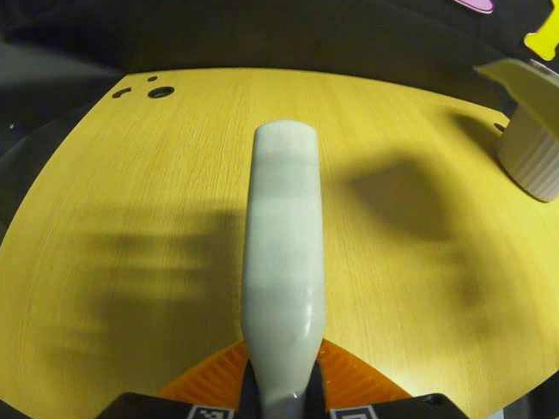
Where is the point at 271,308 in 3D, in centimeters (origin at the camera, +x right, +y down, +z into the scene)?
(-0.3, 4.4, 10.1)

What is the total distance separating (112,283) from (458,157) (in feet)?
1.697

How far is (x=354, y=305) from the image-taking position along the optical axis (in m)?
0.220

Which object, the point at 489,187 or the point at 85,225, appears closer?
the point at 85,225

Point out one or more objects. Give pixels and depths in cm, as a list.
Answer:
- broom (282,244): 11.3 cm
- wooden desktop (142,184): 28.9 cm

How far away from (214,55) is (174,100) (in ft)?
0.574

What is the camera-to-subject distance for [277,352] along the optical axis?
0.094 meters

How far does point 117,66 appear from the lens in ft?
1.519

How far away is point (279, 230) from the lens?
11.5 centimetres

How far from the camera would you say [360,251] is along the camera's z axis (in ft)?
0.841

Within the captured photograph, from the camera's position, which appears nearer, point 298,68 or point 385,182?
point 385,182

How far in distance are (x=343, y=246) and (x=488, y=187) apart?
0.295 metres

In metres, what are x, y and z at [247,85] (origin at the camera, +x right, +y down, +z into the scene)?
(-0.060, -0.266, 0.468)

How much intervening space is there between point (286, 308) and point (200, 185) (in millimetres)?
226

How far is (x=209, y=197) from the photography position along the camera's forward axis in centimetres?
28.4

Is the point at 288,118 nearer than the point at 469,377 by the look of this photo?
No

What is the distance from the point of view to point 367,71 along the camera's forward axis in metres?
0.528

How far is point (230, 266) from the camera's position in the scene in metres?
0.234
